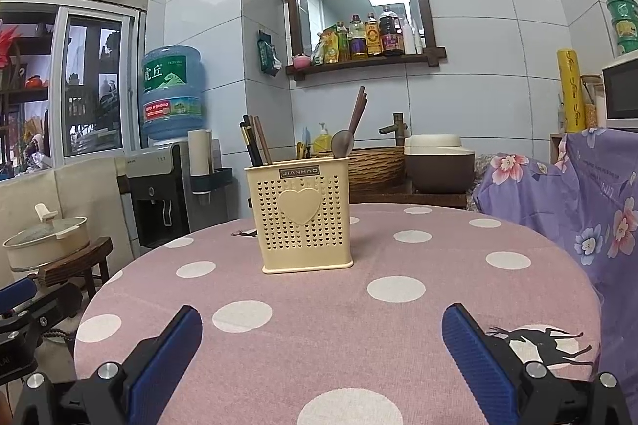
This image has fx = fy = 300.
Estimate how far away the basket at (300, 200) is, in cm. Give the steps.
Actual size ≈ 13.0 cm
Edges: (255, 219), (349, 211)
Size in the image = √((349 − 255)² + (219 − 211)²) = 94 px
Distance = focal length × actual size / size in the image = 300 × 13.0 / 94 = 41.5 cm
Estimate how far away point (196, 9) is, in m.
1.07
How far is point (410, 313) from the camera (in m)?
0.30
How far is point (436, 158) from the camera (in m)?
0.84
